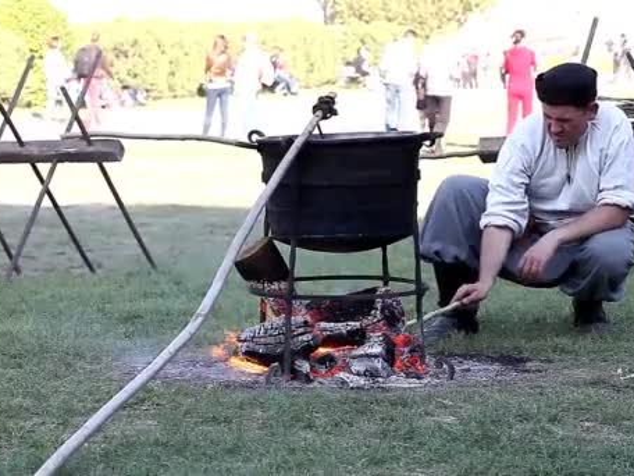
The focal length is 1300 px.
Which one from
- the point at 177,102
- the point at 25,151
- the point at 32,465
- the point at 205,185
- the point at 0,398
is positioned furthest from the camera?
the point at 177,102

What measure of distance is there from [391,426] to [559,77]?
5.42ft

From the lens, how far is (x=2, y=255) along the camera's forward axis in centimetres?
956

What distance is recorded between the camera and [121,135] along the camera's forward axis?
6048 mm

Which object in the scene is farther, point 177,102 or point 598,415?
point 177,102

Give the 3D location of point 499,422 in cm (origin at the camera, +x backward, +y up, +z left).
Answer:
(-417, -59, -59)

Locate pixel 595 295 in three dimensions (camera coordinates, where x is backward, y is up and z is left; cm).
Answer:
(-556, -25, -120)

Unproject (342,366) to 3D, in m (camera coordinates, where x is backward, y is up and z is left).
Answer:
(-4.98, -0.49, -0.10)

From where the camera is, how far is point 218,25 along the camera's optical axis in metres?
39.2

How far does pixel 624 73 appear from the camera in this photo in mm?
39593

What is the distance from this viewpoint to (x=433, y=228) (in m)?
5.60

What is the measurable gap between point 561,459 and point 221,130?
61.4 feet

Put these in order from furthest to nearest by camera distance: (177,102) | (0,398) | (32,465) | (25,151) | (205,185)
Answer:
(177,102)
(205,185)
(25,151)
(0,398)
(32,465)

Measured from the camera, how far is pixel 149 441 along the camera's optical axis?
13.2 ft

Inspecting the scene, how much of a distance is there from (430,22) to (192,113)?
2815 cm

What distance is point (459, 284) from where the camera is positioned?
5.77 meters

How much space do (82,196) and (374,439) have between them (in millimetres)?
10181

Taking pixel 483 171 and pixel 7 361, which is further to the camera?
pixel 483 171

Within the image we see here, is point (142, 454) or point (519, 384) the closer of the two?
point (142, 454)

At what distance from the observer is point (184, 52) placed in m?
36.6

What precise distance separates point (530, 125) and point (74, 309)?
2.65 meters

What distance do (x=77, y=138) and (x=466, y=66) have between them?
37045mm

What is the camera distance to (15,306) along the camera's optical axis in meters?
6.82
